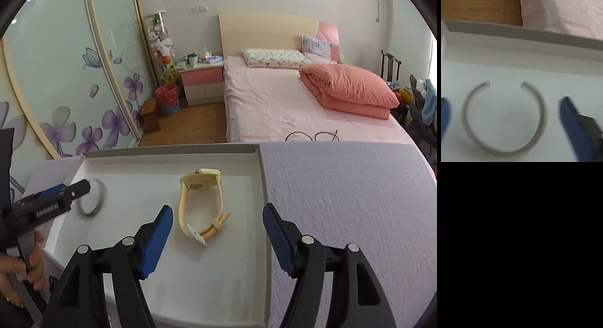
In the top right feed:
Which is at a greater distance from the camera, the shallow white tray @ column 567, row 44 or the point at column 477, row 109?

shallow white tray @ column 567, row 44

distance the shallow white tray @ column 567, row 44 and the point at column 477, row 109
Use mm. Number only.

114

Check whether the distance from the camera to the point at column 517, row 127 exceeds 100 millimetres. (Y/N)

Y

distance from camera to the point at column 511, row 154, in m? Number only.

0.146

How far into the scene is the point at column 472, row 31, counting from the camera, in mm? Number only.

174

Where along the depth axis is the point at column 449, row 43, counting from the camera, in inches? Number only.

7.0

